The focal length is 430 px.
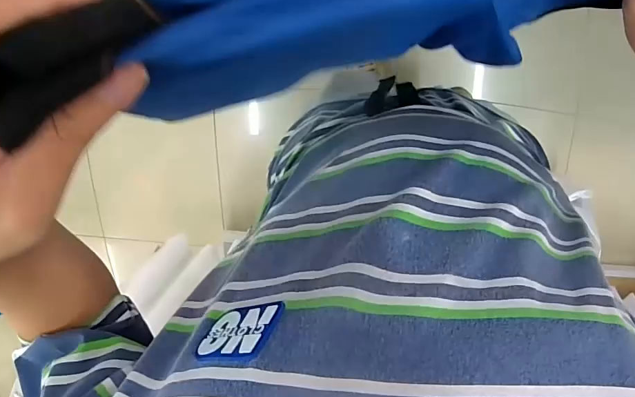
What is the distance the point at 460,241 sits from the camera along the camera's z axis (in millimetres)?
248

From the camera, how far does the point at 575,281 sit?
0.719 ft

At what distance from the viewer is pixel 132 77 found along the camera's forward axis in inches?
4.67

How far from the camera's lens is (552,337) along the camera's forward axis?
18.0 cm

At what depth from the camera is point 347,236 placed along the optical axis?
0.866 feet

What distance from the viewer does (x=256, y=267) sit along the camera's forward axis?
10.68 inches

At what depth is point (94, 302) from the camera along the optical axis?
0.934 feet

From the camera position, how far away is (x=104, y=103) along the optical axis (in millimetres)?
117

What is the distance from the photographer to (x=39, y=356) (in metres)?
0.251
